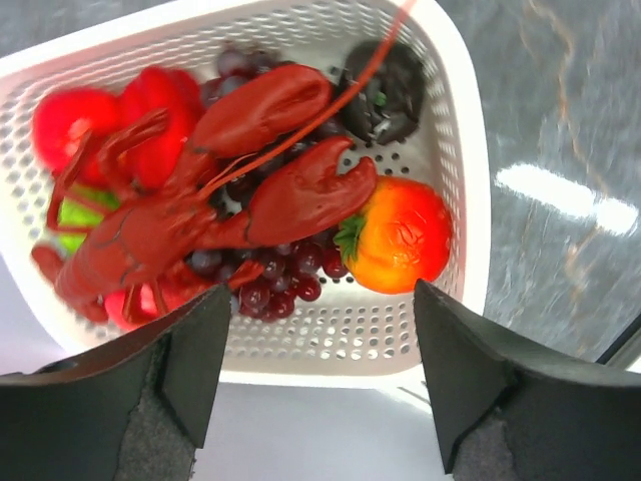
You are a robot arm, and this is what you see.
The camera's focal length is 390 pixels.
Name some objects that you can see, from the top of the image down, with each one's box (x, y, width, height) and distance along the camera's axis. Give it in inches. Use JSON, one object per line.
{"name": "white plastic basket", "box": [0, 0, 490, 387], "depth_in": 11.2}
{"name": "red toy lobster", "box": [32, 16, 369, 307], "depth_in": 9.2}
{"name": "dark grape bunch", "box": [201, 42, 146, 114], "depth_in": 9.1}
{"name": "red bell pepper", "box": [119, 66, 84, 123], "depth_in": 10.1}
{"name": "red bell pepper", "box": [32, 87, 88, 101], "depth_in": 10.8}
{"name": "orange red tomato", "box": [335, 176, 118, 118], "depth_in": 8.7}
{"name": "green plastic fruit", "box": [58, 186, 61, 68], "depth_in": 11.3}
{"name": "dark grape bunch", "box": [186, 229, 162, 94], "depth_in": 12.0}
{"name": "red bell pepper", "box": [104, 283, 95, 49], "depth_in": 11.4}

